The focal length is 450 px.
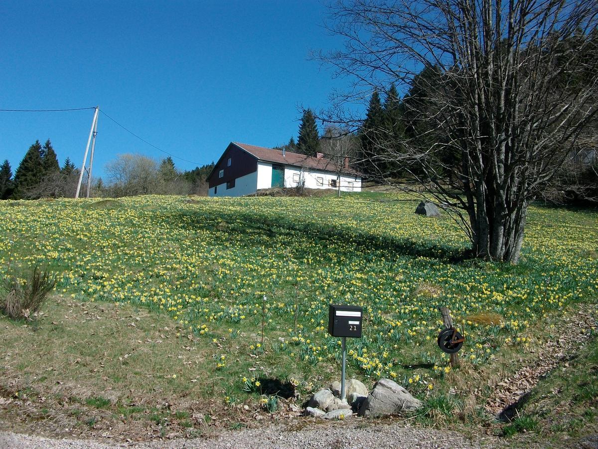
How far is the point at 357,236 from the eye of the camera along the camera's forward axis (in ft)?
60.3

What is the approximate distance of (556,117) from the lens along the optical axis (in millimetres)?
12320

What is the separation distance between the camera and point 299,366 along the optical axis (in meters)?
6.86

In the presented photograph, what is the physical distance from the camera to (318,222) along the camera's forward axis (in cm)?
2225

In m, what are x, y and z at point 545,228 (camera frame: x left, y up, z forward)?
(-14.04, -0.21, 25.83)

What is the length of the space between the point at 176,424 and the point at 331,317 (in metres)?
2.22

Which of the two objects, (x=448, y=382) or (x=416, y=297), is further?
(x=416, y=297)

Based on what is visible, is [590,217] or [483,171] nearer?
[483,171]

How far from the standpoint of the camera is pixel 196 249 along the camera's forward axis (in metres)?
14.4

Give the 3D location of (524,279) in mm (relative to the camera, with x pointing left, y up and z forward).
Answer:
(-5829, -1411, 11719)

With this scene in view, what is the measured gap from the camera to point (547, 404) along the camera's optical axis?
5312mm

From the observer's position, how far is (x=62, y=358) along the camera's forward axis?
664cm

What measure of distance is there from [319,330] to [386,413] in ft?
9.87

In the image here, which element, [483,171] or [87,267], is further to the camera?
[483,171]

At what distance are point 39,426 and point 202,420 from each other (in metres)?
1.78

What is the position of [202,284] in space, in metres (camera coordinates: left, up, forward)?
(2.28, -1.41, 10.68)

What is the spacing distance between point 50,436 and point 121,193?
5654 cm

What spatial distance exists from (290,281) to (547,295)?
5.98m

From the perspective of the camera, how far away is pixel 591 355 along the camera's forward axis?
6719mm

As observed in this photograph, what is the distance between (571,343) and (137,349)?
727cm

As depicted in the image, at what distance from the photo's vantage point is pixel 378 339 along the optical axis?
7797 millimetres

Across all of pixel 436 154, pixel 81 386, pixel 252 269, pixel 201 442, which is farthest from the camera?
pixel 436 154

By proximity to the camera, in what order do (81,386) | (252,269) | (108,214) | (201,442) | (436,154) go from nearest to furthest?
(201,442) → (81,386) → (252,269) → (436,154) → (108,214)
